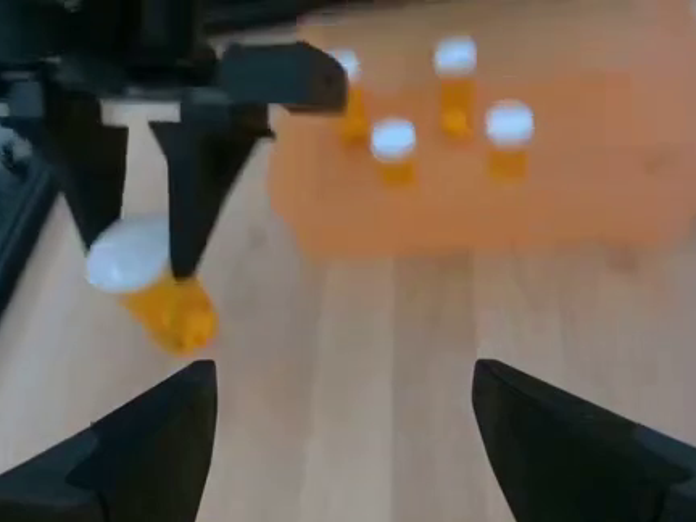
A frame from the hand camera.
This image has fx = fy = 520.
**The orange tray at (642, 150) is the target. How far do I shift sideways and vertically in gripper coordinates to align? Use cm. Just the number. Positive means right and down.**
21.3, -2.9

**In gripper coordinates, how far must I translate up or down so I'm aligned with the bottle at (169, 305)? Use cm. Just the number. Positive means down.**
4.8

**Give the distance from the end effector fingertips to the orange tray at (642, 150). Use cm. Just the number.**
33.5

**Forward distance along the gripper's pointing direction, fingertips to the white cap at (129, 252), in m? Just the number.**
0.146

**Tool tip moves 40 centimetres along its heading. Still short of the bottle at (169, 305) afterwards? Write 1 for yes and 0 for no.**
0

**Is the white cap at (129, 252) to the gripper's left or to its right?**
left

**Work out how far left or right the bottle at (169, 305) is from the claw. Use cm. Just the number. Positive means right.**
-8.3

